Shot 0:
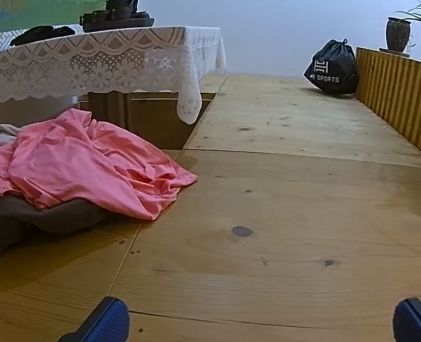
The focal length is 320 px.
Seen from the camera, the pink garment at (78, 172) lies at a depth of 46.3 centimeters.
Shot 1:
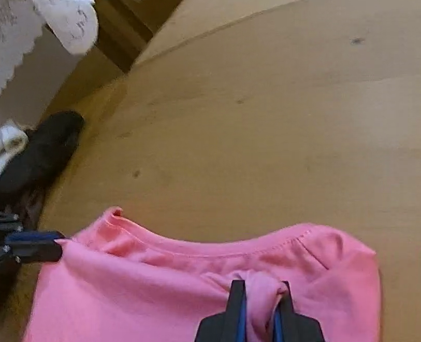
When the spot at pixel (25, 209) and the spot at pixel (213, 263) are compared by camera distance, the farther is the spot at pixel (25, 209).
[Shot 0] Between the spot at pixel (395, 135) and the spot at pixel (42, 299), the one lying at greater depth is the spot at pixel (395, 135).
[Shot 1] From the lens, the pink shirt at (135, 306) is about 16.7 centimeters away.
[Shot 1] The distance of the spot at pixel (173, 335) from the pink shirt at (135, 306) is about 3.6 centimeters.
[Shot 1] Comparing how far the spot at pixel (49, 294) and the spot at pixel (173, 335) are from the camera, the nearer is the spot at pixel (173, 335).
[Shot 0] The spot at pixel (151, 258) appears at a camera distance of 41.3 centimeters.
